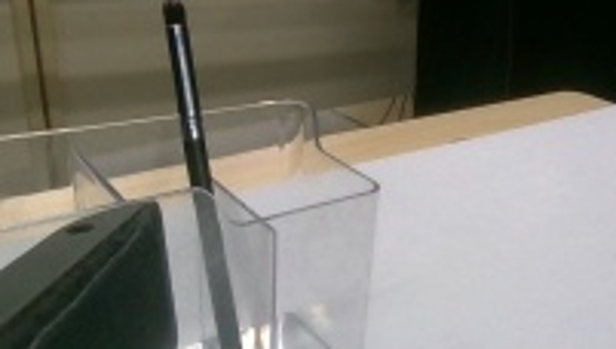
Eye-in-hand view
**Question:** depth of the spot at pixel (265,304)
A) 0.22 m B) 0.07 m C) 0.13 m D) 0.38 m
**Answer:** A

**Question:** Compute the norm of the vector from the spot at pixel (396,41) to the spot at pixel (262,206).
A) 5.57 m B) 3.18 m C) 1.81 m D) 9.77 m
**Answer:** C

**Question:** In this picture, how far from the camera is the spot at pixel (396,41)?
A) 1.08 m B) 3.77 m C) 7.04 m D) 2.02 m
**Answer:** D

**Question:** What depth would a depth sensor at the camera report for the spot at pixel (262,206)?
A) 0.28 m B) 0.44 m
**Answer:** A

